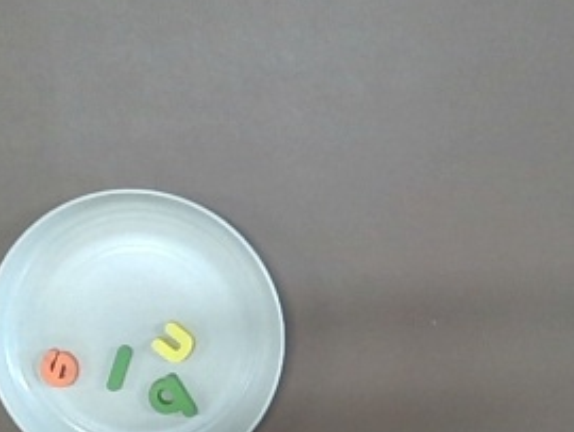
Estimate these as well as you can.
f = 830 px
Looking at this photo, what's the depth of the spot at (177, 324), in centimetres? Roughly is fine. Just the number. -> 55
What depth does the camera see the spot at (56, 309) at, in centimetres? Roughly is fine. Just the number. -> 55
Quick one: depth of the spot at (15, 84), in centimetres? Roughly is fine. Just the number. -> 55
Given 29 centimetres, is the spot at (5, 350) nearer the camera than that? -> no
